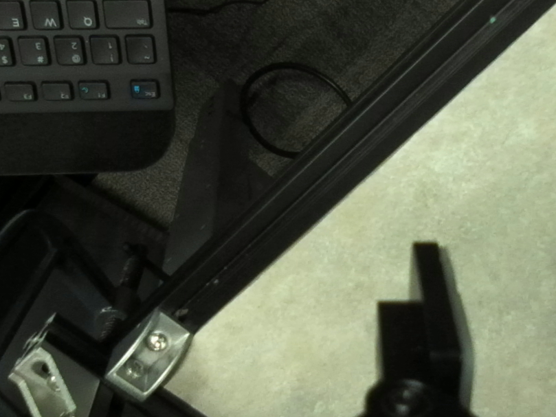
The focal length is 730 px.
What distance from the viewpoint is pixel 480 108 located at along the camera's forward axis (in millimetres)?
272

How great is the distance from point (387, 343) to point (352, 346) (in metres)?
0.20

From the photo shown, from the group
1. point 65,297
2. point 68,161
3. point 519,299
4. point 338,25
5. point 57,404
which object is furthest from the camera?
point 338,25

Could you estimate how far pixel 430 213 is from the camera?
0.955ft

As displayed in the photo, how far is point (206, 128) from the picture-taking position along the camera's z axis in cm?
104.5

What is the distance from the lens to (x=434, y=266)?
0.13 meters

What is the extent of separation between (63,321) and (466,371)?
9.02 inches

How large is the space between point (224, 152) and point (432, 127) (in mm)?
689

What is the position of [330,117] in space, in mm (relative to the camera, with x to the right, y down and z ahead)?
(84, -142, 1154)

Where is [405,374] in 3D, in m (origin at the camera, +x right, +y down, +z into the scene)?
(0.021, 0.027, 0.116)

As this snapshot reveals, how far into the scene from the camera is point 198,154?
102.5 cm

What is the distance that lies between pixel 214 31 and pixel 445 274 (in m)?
1.03

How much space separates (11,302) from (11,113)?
0.408 ft

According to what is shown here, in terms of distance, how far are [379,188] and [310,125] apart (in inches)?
34.71

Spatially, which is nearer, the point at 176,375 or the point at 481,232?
the point at 481,232

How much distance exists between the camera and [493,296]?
1.011ft

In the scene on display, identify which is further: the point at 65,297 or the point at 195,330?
the point at 65,297

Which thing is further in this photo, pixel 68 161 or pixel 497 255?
pixel 68 161

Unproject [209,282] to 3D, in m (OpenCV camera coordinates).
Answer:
(-0.028, 0.031, 0.310)

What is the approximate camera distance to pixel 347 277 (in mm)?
303

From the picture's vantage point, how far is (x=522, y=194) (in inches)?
11.33

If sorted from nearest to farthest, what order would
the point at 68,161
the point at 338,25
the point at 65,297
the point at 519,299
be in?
1. the point at 519,299
2. the point at 65,297
3. the point at 68,161
4. the point at 338,25

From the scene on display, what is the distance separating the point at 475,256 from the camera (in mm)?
300
